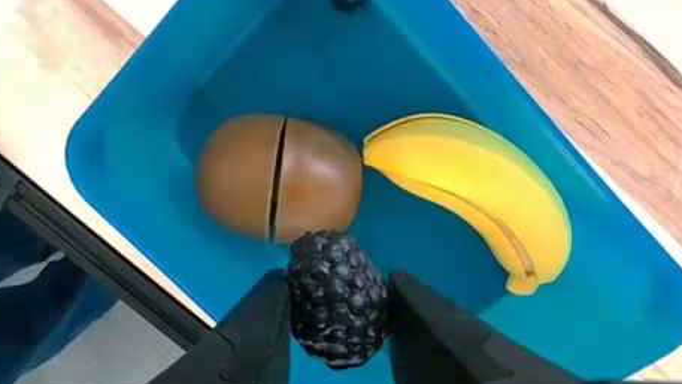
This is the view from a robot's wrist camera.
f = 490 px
### Calling sorted(objects, key=lambda o: o.y) on pixel coordinates with y pointing down, which is last, the dark berry or the yellow banana?
The dark berry

### Does the dark berry fall short of being as far from the camera as the teal tupperware?
Yes

### If I put my fingers on the left side of the yellow banana, from the camera's view, are they between the yellow banana and the teal tupperware?
Yes

### If you listed the objects in the order a Hebrew reader scans a line, which comes first, the dark berry or the yellow banana?
The yellow banana

### If the left side of the image is trimmed away right up to the gripper, is the teal tupperware removed?
Yes

### With +z pointing forward from the camera, does the teal tupperware have the lesser z coordinate compared with the dark berry?
No

